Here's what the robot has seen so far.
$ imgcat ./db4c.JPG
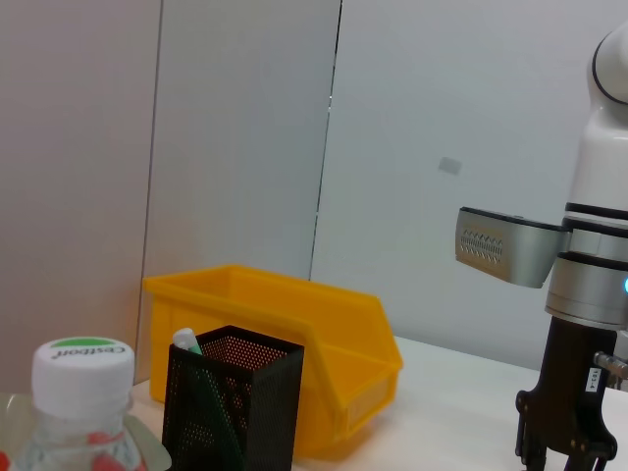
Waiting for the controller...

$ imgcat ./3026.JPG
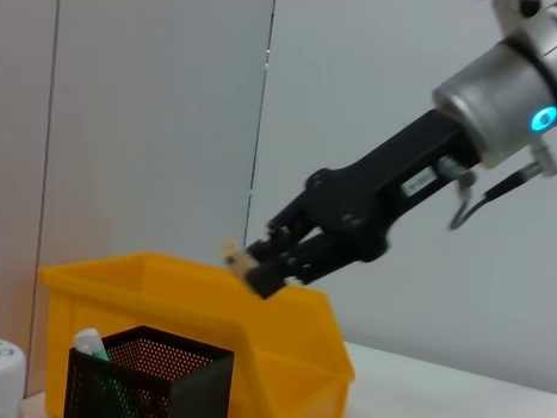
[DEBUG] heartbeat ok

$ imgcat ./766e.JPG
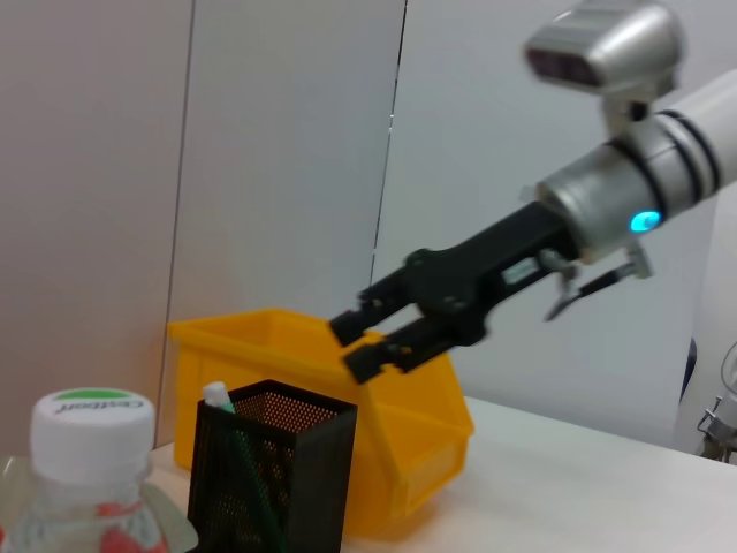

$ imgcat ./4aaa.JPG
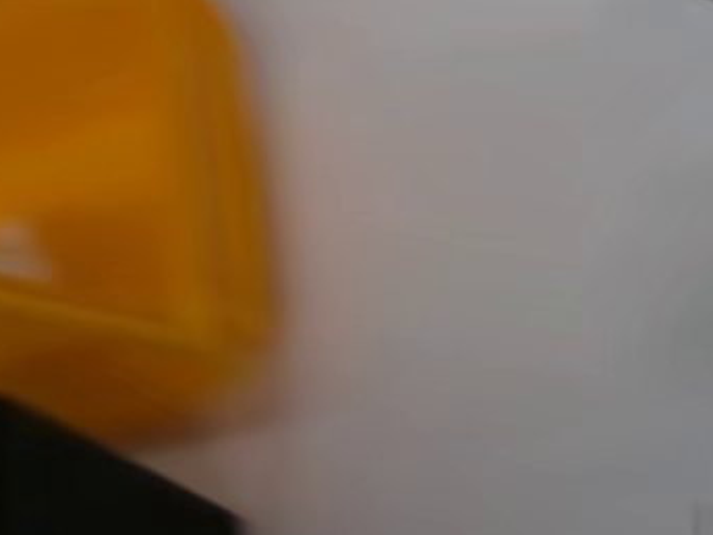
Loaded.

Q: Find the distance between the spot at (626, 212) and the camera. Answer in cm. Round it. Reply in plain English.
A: The spot at (626, 212) sits 35 centimeters from the camera.
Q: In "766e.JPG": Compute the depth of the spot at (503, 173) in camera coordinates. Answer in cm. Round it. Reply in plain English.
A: The estimated depth of the spot at (503, 173) from the camera is 89 centimeters.
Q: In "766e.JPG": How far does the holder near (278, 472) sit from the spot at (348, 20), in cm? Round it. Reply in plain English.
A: The distance separating the spot at (348, 20) and the holder near (278, 472) is roughly 55 centimeters.
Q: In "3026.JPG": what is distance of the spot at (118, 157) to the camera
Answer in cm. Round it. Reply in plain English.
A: The camera depth at the spot at (118, 157) is 66 centimeters.
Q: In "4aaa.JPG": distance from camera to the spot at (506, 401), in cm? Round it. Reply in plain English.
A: Seen from the camera, the spot at (506, 401) lies at a depth of 35 centimeters.
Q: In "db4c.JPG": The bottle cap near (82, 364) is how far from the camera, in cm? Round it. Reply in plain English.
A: The bottle cap near (82, 364) sits 19 centimeters from the camera.
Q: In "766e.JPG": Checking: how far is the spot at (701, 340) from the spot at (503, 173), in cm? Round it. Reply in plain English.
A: The Euclidean distance from the spot at (701, 340) to the spot at (503, 173) measures 185 centimeters.
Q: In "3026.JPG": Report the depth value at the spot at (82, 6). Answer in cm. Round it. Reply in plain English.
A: The depth of the spot at (82, 6) is 58 centimeters.
